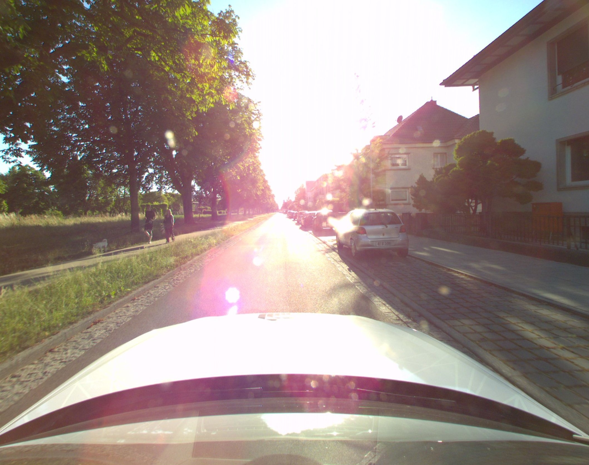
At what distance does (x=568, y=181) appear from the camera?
31.9 feet

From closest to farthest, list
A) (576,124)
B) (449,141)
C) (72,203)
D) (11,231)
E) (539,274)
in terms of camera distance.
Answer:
(539,274) < (576,124) < (11,231) < (449,141) < (72,203)

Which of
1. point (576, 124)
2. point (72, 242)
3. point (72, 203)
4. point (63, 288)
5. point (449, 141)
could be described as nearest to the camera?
point (63, 288)

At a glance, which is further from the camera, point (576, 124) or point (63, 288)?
point (576, 124)

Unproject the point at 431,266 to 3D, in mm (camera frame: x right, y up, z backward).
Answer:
(3371, -807, -7063)

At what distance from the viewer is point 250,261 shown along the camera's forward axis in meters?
8.01

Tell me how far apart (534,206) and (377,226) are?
6.37 m

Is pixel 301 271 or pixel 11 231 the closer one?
pixel 301 271

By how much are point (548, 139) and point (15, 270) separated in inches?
665

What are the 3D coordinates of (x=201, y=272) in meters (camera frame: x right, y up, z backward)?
(-2.38, -0.99, -6.77)

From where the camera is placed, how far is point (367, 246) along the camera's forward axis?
26.9ft

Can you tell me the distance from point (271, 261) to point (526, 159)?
9.25 m

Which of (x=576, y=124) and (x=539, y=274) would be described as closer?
(x=539, y=274)

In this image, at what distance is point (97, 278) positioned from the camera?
531 centimetres

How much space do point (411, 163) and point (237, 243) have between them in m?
18.7

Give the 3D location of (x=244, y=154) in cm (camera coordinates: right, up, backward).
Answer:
(-392, 598, -2016)

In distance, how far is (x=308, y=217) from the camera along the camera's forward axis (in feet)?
79.8

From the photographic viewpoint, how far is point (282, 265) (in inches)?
292

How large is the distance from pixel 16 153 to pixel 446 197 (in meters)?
17.0

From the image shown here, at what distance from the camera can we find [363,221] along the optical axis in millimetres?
8496

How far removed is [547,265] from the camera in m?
6.45

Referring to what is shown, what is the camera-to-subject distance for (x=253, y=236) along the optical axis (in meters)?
15.8

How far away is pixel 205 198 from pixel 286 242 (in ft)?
94.6
